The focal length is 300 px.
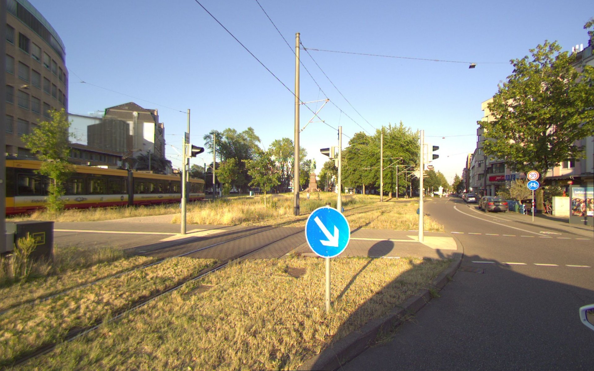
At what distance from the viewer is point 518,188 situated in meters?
28.9

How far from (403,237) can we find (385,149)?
5760 centimetres

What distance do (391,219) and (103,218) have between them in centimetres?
1367

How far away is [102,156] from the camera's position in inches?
2977

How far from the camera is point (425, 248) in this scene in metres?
8.11

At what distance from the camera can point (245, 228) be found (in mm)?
11578

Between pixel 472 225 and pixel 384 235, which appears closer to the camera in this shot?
pixel 384 235

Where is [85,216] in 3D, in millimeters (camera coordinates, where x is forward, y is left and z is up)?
(14228, 9989, -1306)

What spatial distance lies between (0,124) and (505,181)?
3965 centimetres

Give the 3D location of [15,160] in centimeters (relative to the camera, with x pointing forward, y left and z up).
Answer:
(1710, 1592, 146)

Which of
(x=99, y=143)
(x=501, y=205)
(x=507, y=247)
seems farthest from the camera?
(x=99, y=143)

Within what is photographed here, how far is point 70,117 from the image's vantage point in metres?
63.5

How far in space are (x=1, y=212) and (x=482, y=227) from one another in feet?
53.8

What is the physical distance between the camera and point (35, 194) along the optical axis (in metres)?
18.2

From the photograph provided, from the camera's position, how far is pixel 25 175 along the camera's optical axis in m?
20.3

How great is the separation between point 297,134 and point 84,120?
67809 mm

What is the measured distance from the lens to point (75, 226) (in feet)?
35.8

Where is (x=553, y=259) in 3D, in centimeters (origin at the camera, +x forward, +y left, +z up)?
(732, -610, -165)

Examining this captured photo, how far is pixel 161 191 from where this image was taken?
33.8 metres

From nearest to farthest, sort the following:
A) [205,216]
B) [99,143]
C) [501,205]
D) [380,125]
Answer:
[205,216], [501,205], [380,125], [99,143]

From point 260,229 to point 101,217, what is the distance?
332 inches

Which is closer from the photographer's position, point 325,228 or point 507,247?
point 325,228

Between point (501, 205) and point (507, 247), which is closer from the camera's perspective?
point (507, 247)
